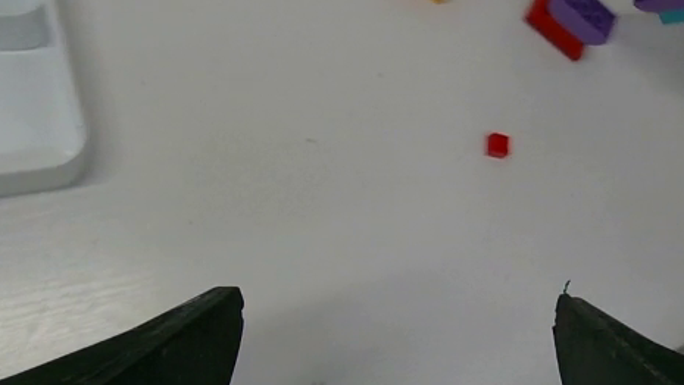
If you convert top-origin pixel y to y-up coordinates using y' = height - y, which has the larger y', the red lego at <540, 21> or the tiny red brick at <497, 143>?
the red lego
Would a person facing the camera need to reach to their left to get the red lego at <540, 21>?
yes
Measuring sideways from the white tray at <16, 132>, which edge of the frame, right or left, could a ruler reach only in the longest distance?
right
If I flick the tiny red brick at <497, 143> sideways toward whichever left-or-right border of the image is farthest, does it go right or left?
left
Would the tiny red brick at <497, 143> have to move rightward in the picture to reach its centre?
no
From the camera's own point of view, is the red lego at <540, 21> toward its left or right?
right
